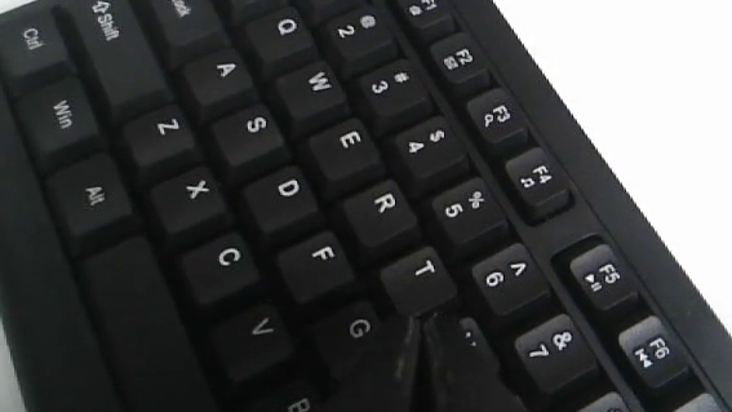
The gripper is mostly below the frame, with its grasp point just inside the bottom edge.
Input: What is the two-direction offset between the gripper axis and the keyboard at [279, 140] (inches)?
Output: Left by 1.3 in / up by 1.5 in
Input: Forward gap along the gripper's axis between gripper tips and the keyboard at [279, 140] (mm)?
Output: 52 mm
